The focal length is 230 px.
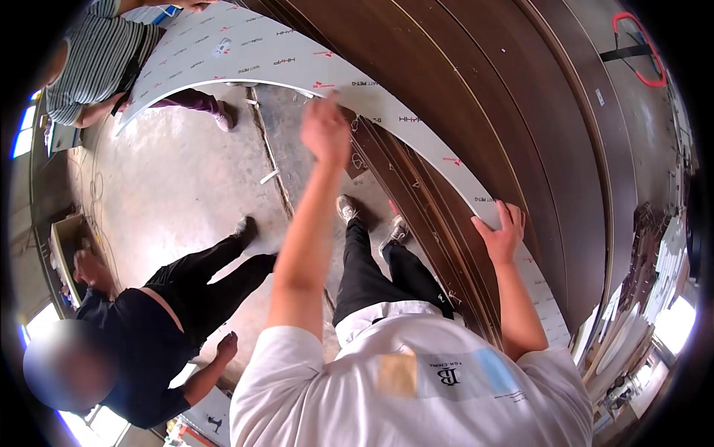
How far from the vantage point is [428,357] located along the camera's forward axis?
28.5 cm

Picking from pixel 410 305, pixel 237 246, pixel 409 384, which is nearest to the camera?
pixel 409 384

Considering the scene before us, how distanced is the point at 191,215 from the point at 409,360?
1.743 metres

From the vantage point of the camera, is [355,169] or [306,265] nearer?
[306,265]

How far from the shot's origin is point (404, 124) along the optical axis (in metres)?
0.418

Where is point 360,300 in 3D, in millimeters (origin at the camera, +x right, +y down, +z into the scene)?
(9, 209, 630)

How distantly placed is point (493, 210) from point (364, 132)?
1.166 feet

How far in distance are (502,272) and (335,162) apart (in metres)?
0.428

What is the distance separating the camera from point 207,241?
4.844 ft

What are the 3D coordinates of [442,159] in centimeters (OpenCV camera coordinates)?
(17.7, -13.9, 43.5)

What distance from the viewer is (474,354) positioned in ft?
0.893

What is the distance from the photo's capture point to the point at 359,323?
0.567 meters

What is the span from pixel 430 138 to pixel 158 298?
35.65 inches

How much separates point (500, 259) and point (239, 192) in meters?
1.523

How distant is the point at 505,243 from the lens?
421 millimetres

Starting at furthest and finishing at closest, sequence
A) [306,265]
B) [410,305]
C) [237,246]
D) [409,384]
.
[237,246] > [410,305] > [306,265] > [409,384]

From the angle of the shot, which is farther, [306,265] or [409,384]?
[306,265]

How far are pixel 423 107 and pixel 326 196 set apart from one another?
0.882ft

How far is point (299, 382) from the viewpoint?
0.682 feet

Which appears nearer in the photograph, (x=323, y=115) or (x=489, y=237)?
(x=323, y=115)

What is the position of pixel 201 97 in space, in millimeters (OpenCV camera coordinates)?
(-882, -728, 912)

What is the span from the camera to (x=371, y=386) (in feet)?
0.689

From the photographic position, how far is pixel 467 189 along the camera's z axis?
0.450 metres
